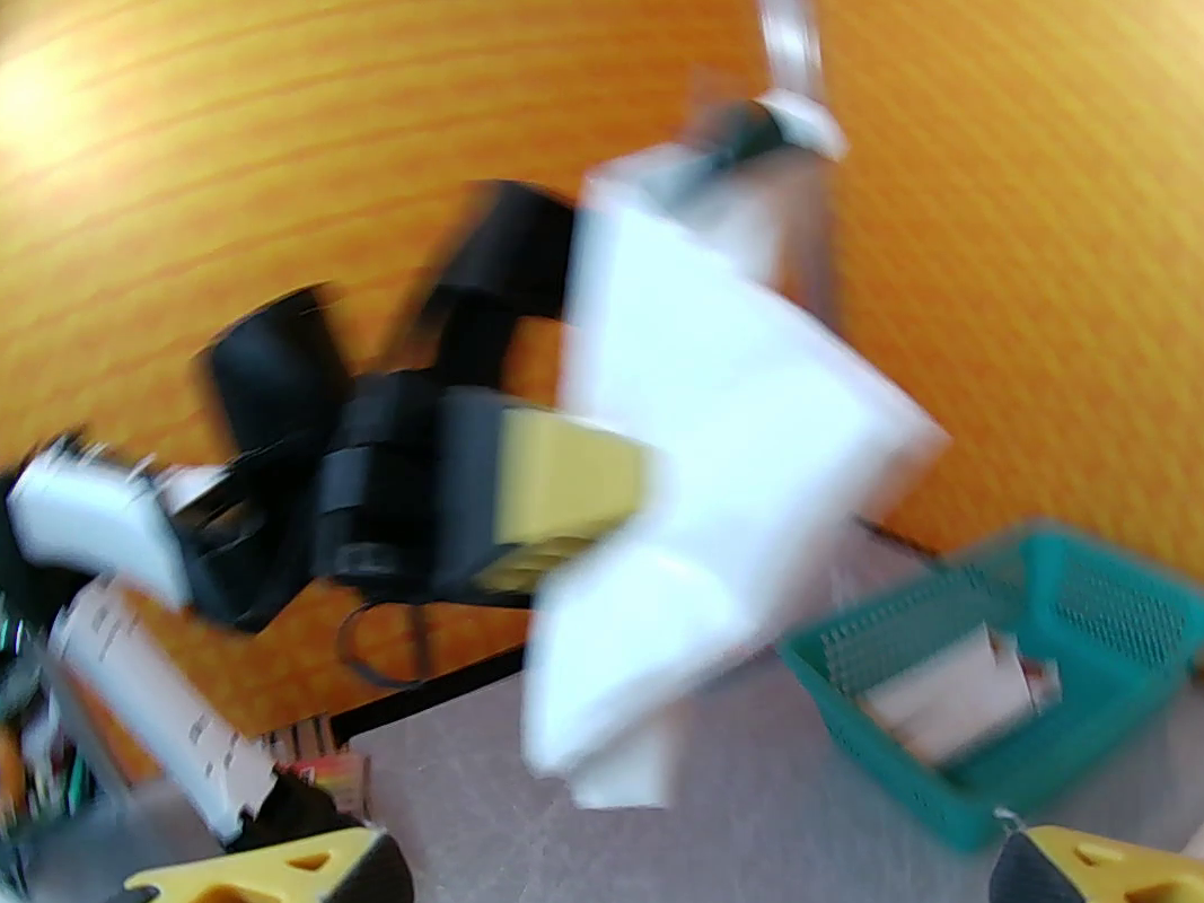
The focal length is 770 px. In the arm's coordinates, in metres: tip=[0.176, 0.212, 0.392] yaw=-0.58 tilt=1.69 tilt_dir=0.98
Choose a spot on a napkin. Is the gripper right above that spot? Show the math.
Napkin: at (709, 448)
Spot straight below the gripper: below the picture
Error right in the picture ≈ 0.006 m
Error up in the picture ≈ 0.099 m
Picture right, in the arm's axes = (cos(yaw), sin(yaw)) = (cos(-0.58), sin(-0.58)) = (0.836, -0.548)
Picture up, in the arm's axes = (-sin(yaw), cos(yaw)) = (0.548, 0.836)
Move = error right * picture right + error up * picture up = 0.006 * (0.836, -0.548) + 0.099 * (0.548, 0.836) = (0.059, 0.079) m
Target = tip + move = (0.176, 0.212) + (0.059, 0.079) = (0.235, 0.291) m
Distance to move = sqrt(0.059^2 + 0.079^2) = 0.099 m
Lined up (within 0.02 m)? 0.099 >= 0.02, so no
